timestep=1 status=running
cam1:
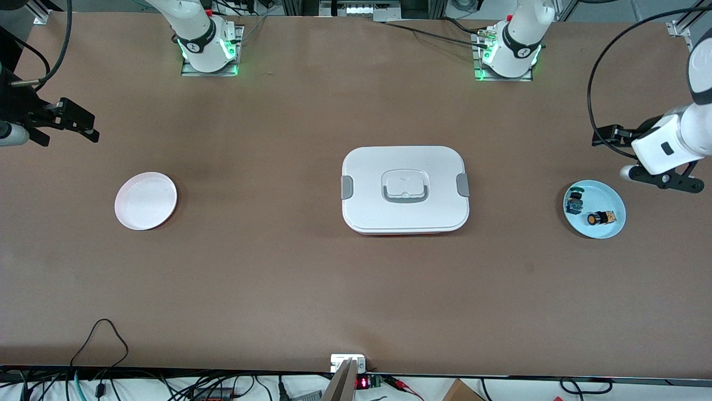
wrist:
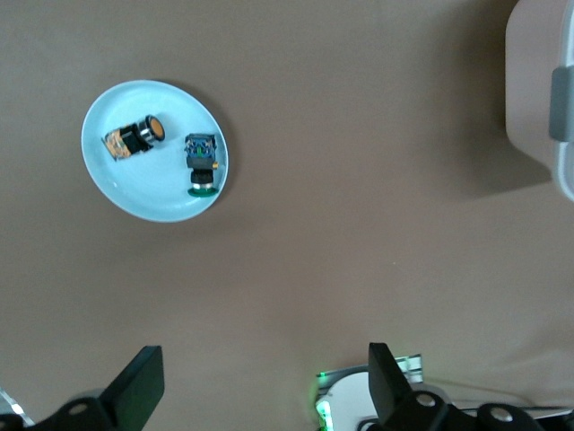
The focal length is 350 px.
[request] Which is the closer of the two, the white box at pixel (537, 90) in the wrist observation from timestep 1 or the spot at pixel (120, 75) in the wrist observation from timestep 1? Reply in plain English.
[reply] Closer: the white box at pixel (537, 90) in the wrist observation from timestep 1
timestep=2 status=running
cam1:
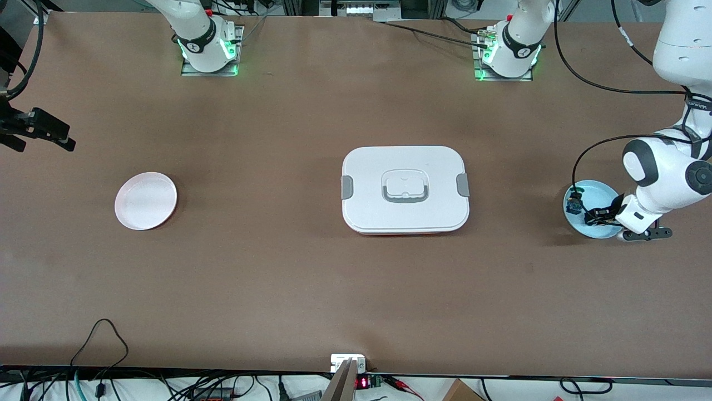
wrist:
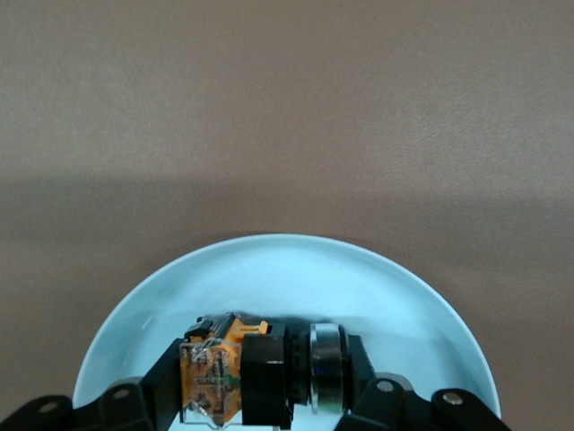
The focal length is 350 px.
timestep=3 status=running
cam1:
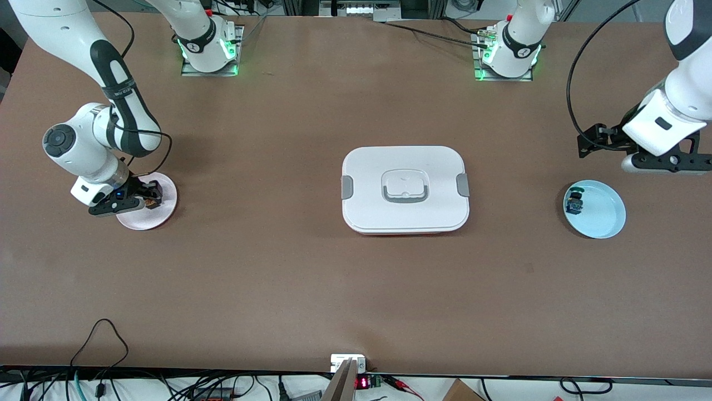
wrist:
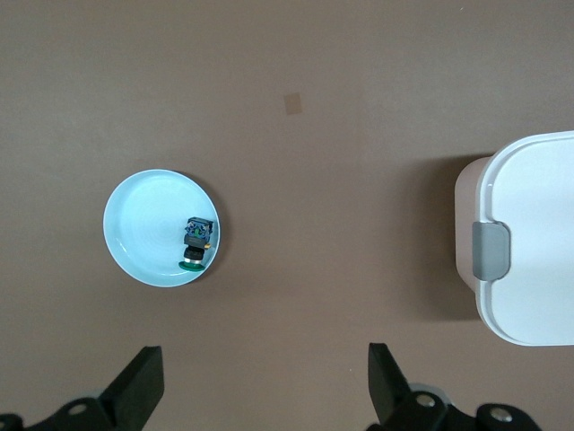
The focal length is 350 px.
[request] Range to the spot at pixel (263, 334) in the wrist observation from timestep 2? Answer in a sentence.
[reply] The camera is 14.1 cm from the spot at pixel (263, 334) in the wrist observation from timestep 2.
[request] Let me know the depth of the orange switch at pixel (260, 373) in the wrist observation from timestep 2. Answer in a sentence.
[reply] It's roughly 13.0 cm from the lens.
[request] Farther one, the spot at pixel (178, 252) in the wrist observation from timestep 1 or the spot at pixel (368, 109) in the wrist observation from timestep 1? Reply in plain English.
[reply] the spot at pixel (178, 252) in the wrist observation from timestep 1
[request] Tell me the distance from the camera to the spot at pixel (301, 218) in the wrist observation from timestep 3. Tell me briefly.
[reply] Maybe 53.6 cm.
